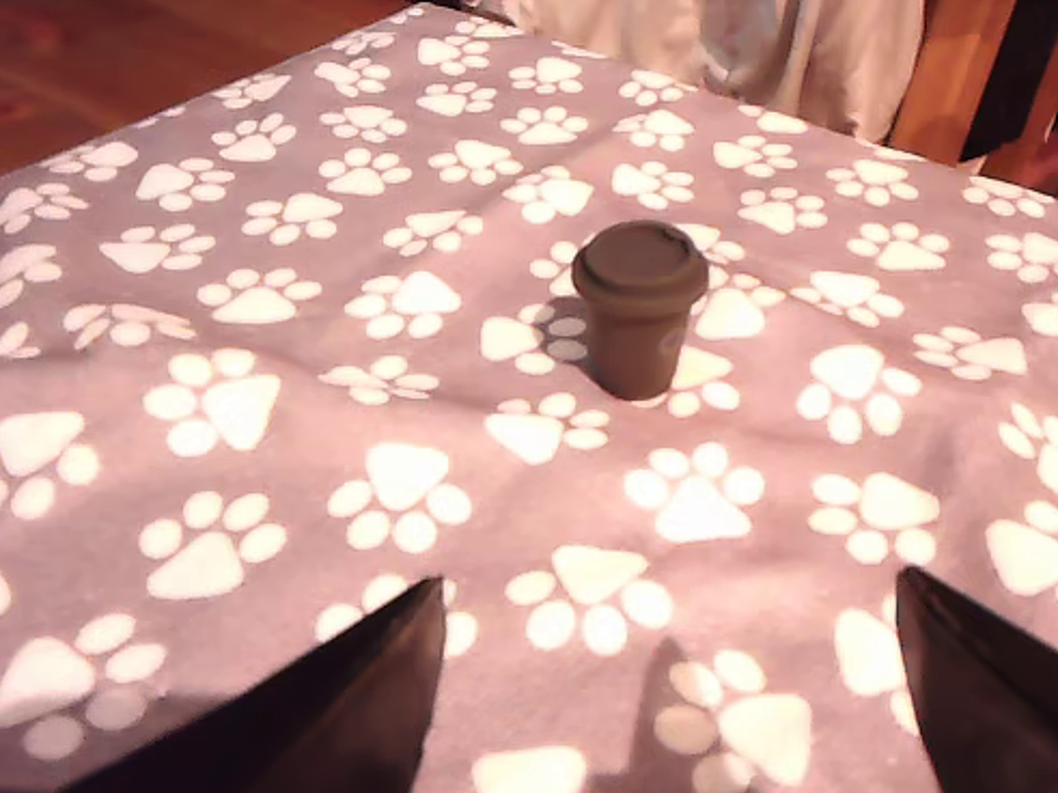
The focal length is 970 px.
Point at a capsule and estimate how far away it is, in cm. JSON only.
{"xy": [641, 309], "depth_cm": 23.9}
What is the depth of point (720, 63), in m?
0.587
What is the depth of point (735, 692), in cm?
19.7
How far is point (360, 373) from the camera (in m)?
0.269
